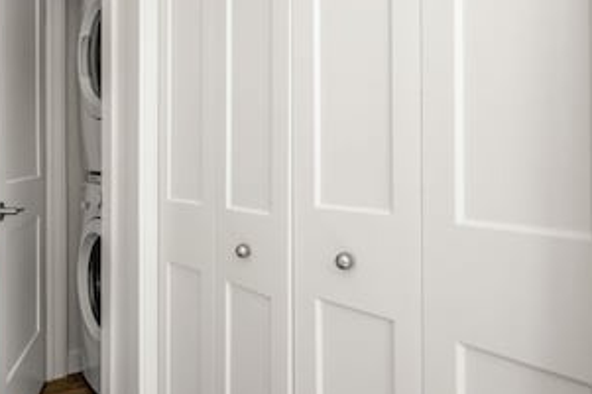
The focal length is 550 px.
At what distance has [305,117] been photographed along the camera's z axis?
1215mm

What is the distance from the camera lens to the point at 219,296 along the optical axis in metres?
1.52

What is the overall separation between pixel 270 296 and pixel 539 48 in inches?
30.9

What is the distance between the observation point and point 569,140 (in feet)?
2.77

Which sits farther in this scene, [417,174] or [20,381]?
[20,381]

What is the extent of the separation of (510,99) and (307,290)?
0.58m

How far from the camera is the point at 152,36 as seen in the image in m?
1.67

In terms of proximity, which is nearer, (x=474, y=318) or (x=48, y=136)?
(x=474, y=318)

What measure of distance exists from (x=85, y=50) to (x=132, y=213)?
1176mm

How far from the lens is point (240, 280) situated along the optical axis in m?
1.44

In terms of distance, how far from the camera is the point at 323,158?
1198 mm

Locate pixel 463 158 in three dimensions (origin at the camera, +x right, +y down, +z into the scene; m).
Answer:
(0.26, -0.07, 0.96)

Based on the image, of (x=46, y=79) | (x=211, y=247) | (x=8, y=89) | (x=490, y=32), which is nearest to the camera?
(x=490, y=32)

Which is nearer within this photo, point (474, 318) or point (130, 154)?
point (474, 318)

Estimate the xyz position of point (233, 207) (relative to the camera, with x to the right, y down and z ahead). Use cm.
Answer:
(-18, 3, 145)

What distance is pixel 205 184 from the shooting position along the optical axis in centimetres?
154

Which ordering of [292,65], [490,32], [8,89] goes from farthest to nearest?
[8,89] → [292,65] → [490,32]

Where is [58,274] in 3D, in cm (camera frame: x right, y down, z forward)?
(-124, 40, 272)

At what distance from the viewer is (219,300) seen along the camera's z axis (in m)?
1.52

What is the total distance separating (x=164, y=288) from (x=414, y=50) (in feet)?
3.67

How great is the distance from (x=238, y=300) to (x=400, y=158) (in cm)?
64

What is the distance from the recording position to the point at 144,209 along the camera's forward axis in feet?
5.64

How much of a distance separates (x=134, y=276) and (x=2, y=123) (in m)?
0.75
